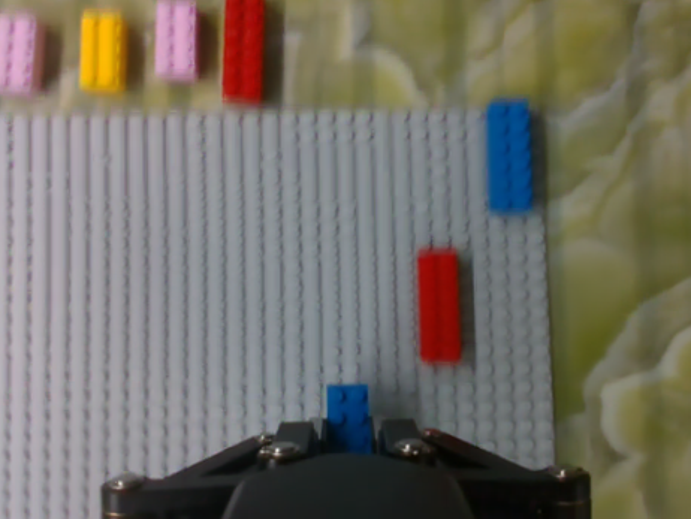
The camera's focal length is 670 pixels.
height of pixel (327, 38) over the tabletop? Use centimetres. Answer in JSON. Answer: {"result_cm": 0.0}
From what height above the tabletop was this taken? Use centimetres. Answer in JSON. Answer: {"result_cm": 28.6}
